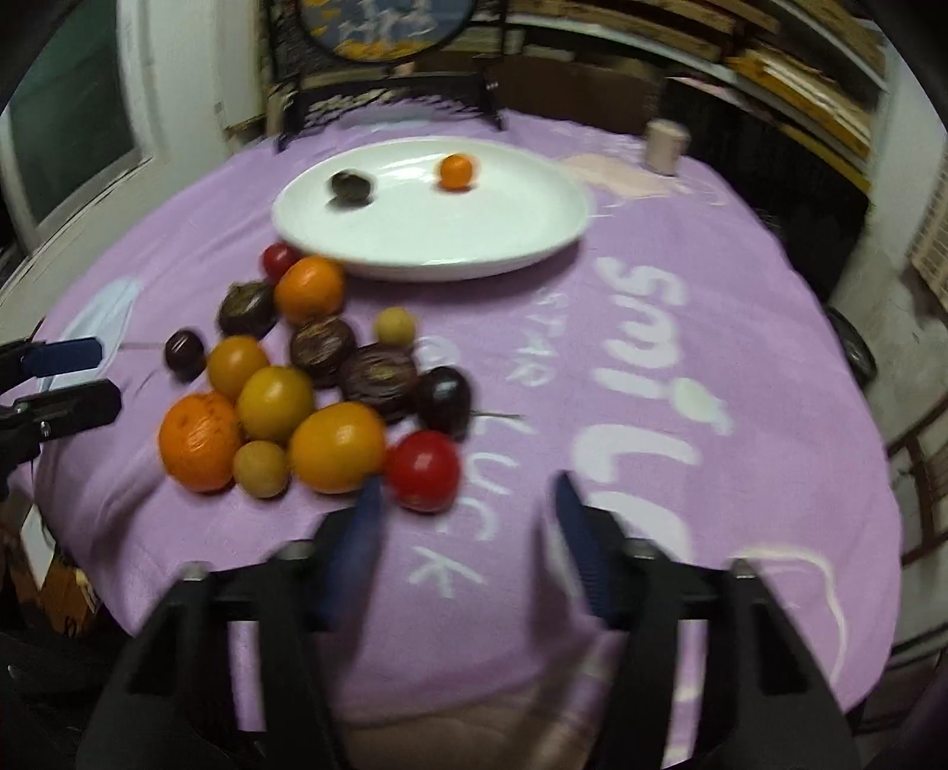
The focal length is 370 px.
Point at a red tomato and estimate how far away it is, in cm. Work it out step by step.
Location: (425, 469)
Opposite edges: (415, 512), (429, 430)
Size in pixels = √((429 − 415)² + (512 − 430)²) = 83 px
Real size ≈ 3.1 cm
Distance from the camera = focal length × real size / size in pixels = 370 × 3.1 / 83 = 13.8 cm
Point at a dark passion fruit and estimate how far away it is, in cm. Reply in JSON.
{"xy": [351, 185], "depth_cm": 25.9}
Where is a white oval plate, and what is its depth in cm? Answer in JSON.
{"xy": [509, 225], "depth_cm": 26.9}
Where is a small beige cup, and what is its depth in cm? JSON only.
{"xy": [666, 146], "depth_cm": 40.6}
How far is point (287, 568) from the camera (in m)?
0.066
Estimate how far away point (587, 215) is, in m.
0.233
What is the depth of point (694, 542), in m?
0.131
